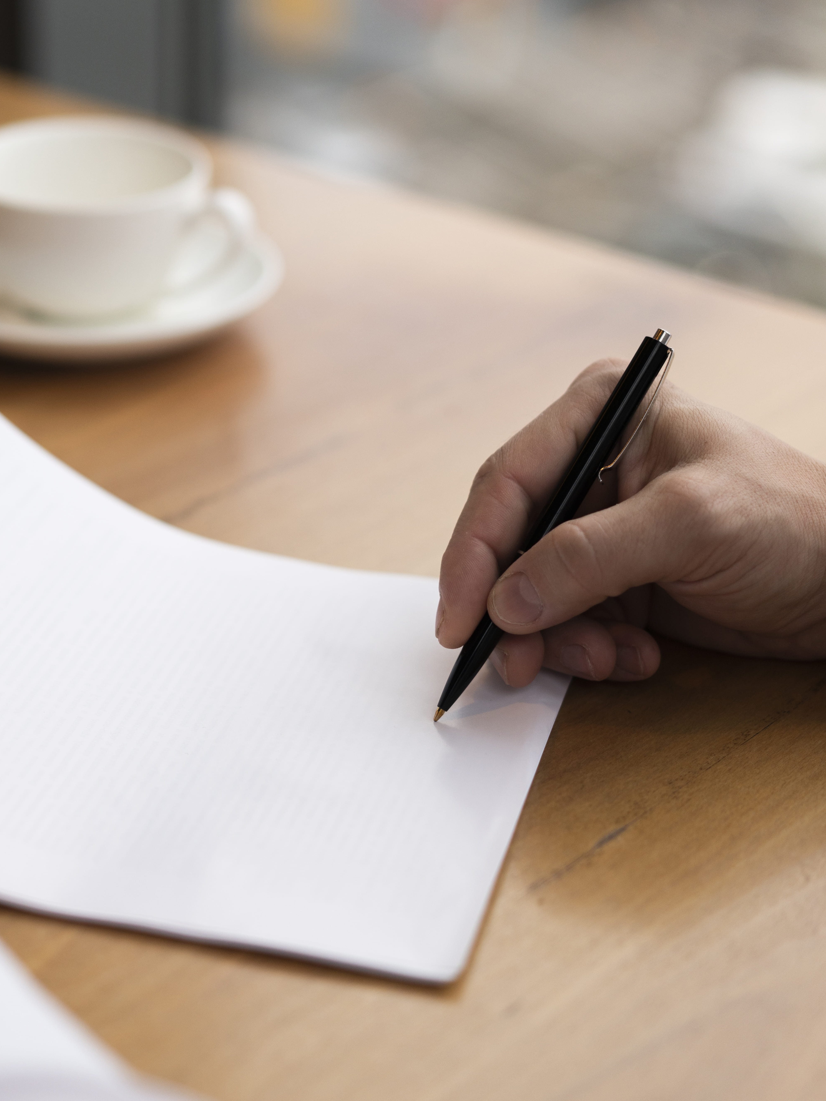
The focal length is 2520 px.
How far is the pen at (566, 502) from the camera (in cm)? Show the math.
Opposite edges: (669, 335), (433, 716)
Physical span across the view ≈ 13.1 cm
Span in pixels = √((669 - 433)² + (716 - 335)²) = 448 px
Distance from the camera = focal length · physical span / span in pixels = 2520 · 13.1 / 448 = 73.7 cm
